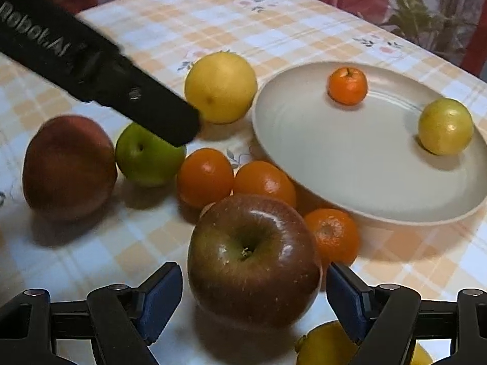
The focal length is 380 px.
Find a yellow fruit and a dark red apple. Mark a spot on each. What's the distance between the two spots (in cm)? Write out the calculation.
Yellow fruit: at (222, 84), depth ≈ 26.9 cm
Dark red apple: at (253, 259), depth ≈ 13.1 cm
Offset across the image ≈ 9.9 cm
Depth offset = 26.9 - 13.1 = 13.8 cm
Straight-line distance = sqrt(offset across the image^2 + depth offset^2) = sqrt(9.9^2 + 13.8^2) = 17.0 cm
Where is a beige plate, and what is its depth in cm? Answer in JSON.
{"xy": [361, 158], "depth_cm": 28.1}
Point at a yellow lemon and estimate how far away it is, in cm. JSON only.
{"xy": [326, 348], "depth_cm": 13.6}
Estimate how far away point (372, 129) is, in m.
0.307
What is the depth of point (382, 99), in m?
0.337
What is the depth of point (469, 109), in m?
0.362
